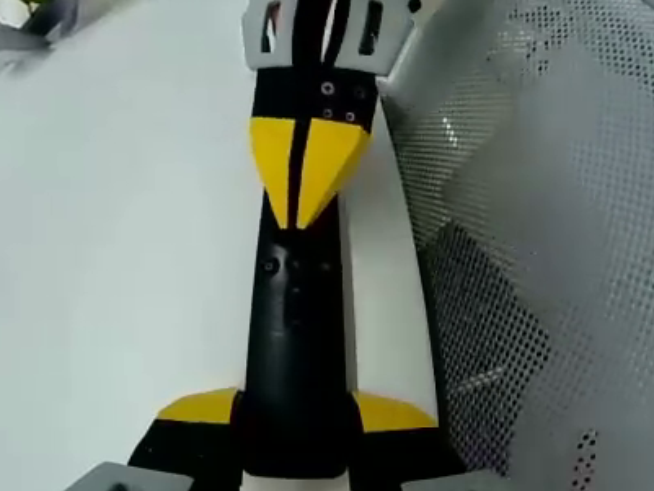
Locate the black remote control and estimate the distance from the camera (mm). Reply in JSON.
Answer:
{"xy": [294, 340], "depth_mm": 134}

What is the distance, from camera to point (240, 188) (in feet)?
0.63

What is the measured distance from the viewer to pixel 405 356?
0.14m

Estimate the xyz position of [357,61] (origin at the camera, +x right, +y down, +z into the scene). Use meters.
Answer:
(0.014, -0.074, 0.125)

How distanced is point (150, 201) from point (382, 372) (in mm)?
157

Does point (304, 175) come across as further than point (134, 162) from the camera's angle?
No

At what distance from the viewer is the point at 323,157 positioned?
13.5 centimetres

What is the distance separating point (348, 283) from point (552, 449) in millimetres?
151

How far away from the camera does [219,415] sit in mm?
91

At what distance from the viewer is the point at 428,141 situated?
0.23 metres

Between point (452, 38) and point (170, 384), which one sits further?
point (452, 38)

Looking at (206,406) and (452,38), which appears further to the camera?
(452,38)

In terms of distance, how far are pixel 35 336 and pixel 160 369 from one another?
0.264ft

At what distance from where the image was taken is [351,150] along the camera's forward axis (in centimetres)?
13.2

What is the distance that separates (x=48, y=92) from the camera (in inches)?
10.19

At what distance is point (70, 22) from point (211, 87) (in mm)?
391

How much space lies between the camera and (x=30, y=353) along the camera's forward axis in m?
0.12

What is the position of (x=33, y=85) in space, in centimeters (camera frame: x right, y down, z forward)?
(-35.8, -19.1, 27.2)

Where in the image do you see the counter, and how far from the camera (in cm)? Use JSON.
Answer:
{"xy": [54, 225], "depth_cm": 16.8}
